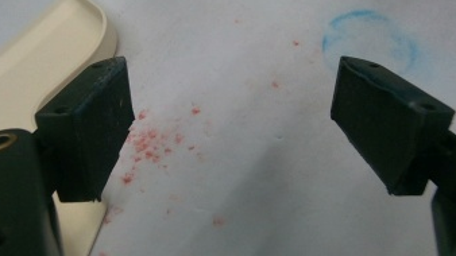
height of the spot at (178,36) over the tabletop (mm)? 0 mm
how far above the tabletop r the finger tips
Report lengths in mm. 50 mm
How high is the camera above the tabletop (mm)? 140 mm
